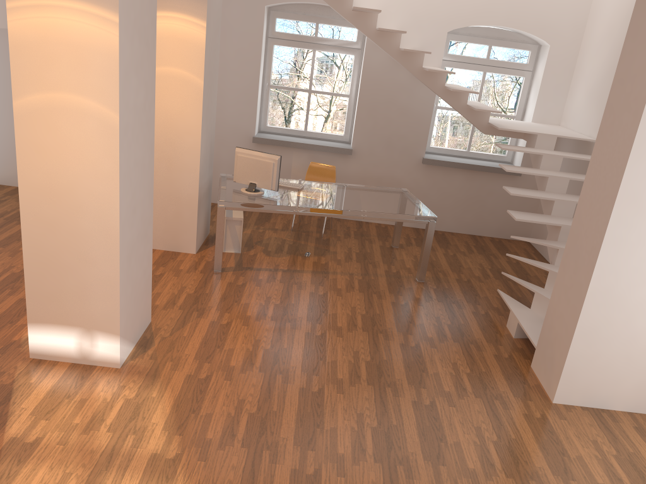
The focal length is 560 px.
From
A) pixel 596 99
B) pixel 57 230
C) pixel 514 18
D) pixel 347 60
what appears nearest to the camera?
pixel 57 230

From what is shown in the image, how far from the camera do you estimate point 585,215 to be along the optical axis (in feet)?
13.1

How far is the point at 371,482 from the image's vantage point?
3.19 meters

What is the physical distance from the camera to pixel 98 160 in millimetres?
3416

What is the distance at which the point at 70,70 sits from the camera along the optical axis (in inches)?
128

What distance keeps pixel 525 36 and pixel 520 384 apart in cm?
494

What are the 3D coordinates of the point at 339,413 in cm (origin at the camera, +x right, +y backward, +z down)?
(11, -374, 115)

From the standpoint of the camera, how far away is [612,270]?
3.79m

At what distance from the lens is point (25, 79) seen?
3261mm

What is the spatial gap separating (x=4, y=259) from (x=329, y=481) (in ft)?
12.9

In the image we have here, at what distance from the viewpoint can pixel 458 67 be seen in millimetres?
7439

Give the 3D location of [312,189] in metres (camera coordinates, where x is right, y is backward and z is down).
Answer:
(-0.12, -6.22, -0.59)

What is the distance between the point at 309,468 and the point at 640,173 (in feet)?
9.04

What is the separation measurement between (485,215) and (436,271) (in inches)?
73.0

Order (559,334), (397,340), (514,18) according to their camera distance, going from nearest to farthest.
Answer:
(559,334)
(397,340)
(514,18)

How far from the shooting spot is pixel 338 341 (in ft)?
15.2

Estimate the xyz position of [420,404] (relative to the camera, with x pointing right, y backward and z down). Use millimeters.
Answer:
(686, -3939, 1148)

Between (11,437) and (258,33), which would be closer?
(11,437)

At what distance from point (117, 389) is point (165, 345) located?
2.06 ft

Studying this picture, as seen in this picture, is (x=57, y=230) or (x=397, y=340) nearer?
(x=57, y=230)

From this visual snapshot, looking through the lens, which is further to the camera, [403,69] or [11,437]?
[403,69]

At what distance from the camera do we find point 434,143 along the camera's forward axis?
376 inches

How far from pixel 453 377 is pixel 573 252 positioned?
4.26ft
